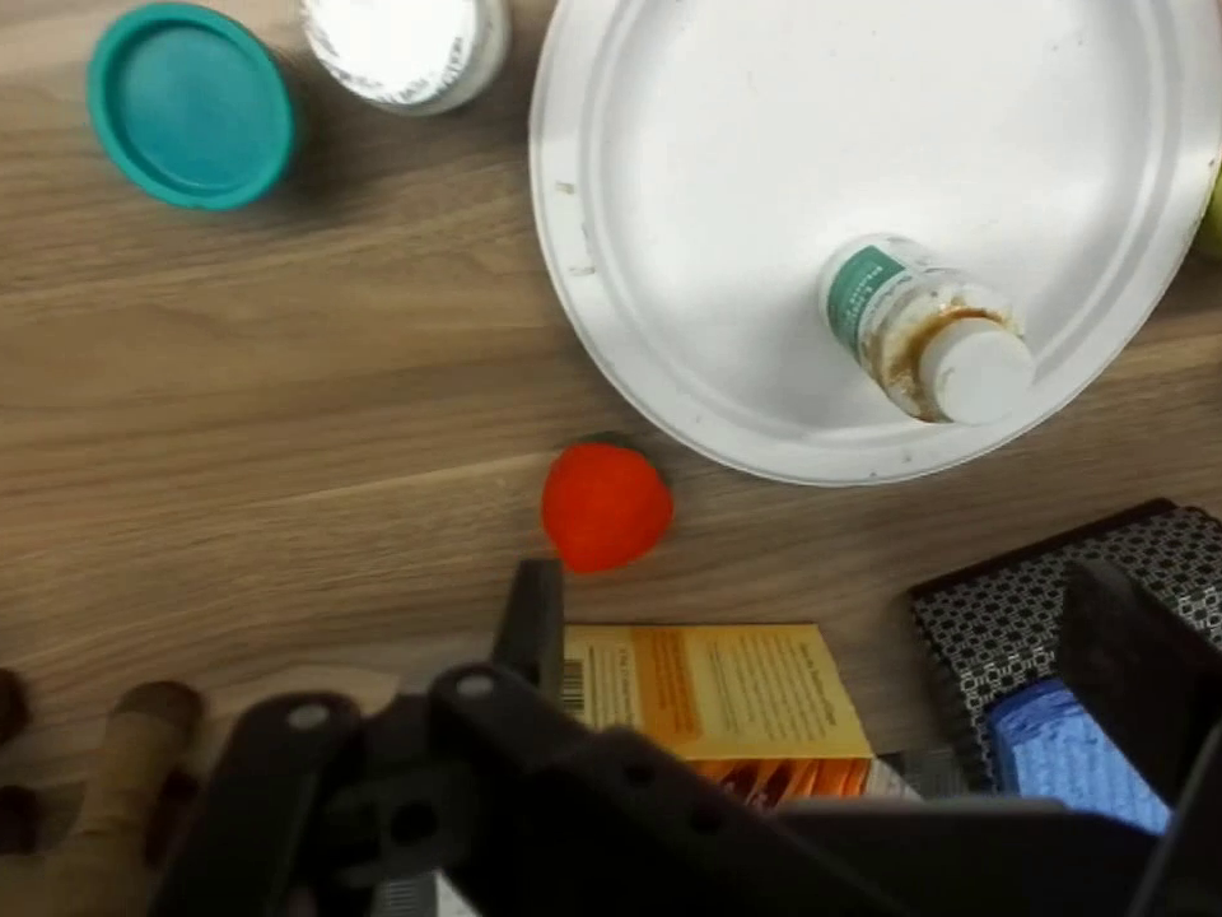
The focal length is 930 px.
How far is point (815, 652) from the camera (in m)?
0.362
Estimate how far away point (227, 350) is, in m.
0.323
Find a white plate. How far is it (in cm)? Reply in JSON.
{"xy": [763, 129], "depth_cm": 30.4}
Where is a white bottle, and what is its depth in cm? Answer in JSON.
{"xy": [915, 316], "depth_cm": 25.2}
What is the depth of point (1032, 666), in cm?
32.4
